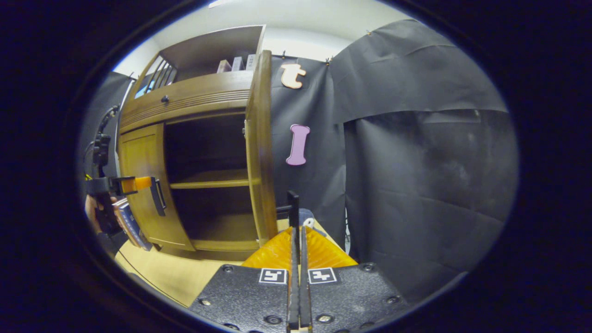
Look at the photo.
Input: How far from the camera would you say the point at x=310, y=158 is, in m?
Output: 1.063 m or so.
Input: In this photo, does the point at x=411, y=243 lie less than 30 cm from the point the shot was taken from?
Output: Nope
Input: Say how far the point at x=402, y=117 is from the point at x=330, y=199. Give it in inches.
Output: Just about 33.5 in.
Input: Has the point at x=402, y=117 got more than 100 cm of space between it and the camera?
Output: Nope
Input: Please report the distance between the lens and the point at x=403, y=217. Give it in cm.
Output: 50.4 cm from the camera.
